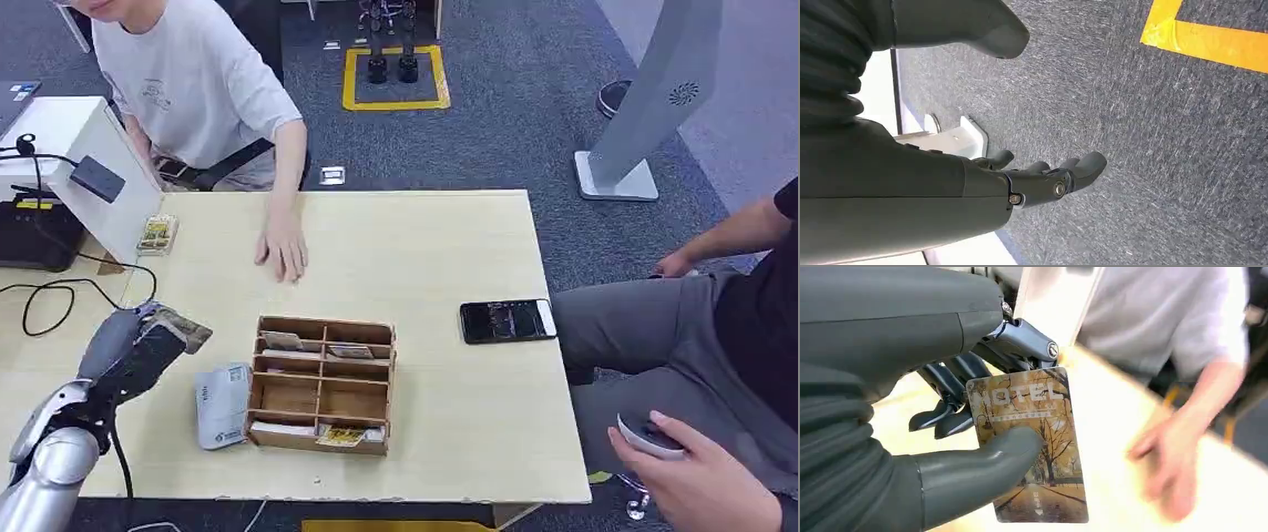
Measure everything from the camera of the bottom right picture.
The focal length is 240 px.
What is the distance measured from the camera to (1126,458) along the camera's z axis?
1.129 feet

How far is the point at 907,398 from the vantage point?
300 mm

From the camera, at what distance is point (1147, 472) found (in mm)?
338

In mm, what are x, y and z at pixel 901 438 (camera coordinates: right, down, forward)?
(-149, 41, 257)

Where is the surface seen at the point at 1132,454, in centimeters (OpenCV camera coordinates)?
(13.8, 7.9, 34.5)

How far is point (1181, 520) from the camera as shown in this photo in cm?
28.6

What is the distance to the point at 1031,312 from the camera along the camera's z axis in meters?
0.35

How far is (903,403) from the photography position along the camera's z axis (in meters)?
0.29

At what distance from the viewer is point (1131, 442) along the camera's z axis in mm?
373

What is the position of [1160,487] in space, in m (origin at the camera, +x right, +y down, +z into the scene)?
(0.153, 0.108, 0.293)

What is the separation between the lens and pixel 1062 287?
35.3cm

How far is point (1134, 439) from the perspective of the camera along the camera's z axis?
15.02 inches
